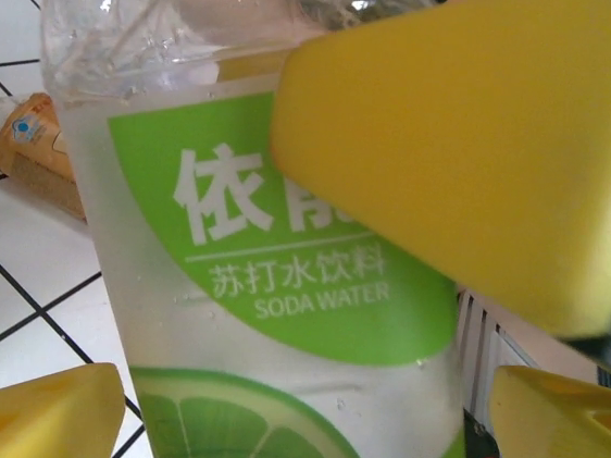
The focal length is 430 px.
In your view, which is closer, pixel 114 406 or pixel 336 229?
pixel 336 229

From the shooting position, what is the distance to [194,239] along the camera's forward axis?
0.063 meters

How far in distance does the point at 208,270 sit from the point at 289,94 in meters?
0.029

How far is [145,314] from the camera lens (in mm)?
68

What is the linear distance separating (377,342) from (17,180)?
31.7 centimetres

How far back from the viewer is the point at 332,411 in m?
0.069

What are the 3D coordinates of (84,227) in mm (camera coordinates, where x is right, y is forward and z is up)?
(-169, 325, 1)

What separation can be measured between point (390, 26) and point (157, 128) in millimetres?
35

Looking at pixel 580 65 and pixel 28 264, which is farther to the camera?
pixel 28 264

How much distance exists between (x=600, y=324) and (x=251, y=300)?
0.043m

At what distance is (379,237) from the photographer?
0.062m

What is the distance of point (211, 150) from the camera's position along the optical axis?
0.060 m

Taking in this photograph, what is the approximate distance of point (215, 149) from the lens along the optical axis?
60 millimetres

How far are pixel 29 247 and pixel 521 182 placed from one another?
330 mm

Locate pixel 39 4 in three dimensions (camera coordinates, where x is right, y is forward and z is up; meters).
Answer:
(-0.271, 0.431, 0.229)

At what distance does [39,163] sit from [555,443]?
12.35 inches

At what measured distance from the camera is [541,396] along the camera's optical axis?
75mm

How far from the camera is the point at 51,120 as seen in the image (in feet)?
0.931

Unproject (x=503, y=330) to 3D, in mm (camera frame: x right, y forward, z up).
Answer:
(303, 657, -155)

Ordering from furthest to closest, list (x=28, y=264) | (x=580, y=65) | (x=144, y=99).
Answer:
(x=28, y=264) → (x=144, y=99) → (x=580, y=65)

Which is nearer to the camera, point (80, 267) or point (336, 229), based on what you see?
point (336, 229)

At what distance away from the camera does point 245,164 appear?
0.060m

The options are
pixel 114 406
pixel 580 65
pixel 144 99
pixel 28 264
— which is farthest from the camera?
pixel 28 264
